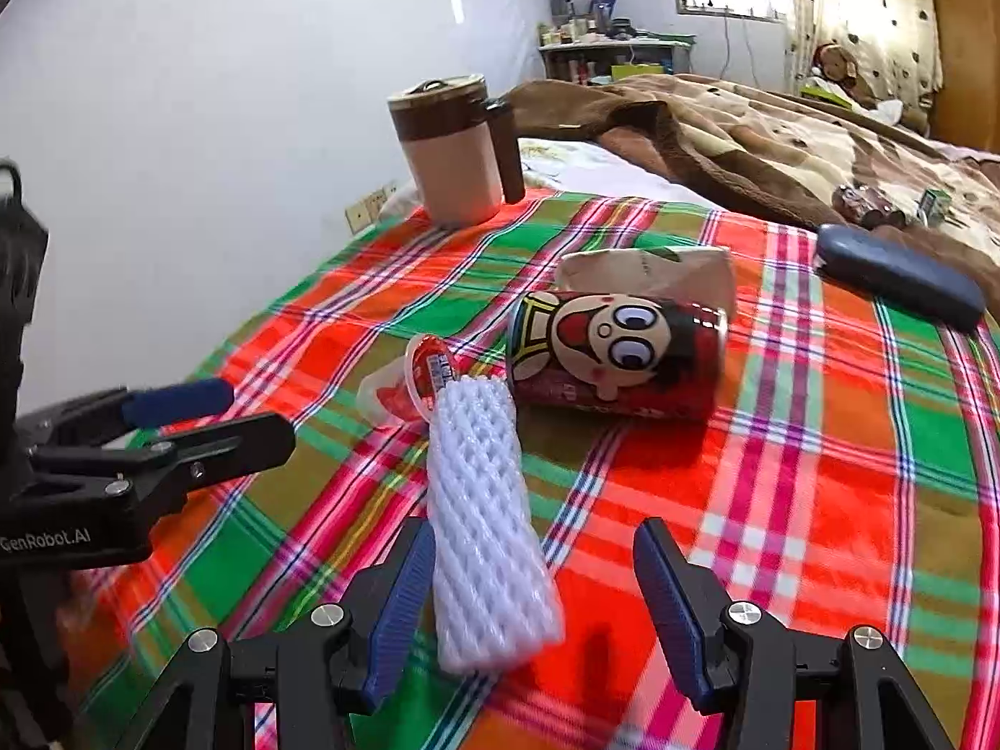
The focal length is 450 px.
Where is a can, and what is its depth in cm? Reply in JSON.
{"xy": [626, 354], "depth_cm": 16.0}
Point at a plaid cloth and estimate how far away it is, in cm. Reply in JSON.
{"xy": [863, 475], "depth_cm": 14.8}
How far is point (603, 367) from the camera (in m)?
0.164
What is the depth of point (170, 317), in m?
0.813
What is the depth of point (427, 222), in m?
0.393
